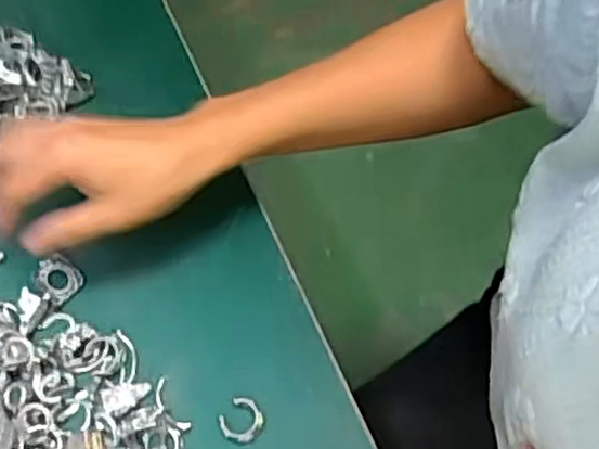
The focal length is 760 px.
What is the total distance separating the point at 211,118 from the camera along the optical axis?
1.394 feet

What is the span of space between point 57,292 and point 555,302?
1.068 feet

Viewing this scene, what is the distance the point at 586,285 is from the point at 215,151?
8.88 inches

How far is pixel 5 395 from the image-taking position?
450 mm

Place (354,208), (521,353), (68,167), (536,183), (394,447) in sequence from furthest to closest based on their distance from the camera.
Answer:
(354,208), (394,447), (68,167), (536,183), (521,353)

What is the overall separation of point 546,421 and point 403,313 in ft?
2.98

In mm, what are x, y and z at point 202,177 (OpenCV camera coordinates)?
(-54, -26, 421)

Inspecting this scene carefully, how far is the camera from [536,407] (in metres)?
0.28

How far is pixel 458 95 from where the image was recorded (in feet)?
1.44

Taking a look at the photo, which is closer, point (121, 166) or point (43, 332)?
point (121, 166)

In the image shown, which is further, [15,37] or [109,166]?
[15,37]

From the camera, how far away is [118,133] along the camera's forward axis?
422mm

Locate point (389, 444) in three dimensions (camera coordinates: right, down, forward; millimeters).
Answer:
(64, 156, 533)

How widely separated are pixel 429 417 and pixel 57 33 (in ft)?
1.42

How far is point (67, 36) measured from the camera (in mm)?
651

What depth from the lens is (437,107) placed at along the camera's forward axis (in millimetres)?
443

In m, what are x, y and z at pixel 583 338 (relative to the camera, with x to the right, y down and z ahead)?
(0.097, 0.039, 0.255)

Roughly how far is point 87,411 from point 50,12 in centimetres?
35.6

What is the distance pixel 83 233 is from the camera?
16.53 inches

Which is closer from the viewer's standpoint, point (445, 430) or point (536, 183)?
point (536, 183)

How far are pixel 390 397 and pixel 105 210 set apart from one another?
263mm

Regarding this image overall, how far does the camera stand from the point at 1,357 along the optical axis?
1.502ft

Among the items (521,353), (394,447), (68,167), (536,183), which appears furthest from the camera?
(394,447)
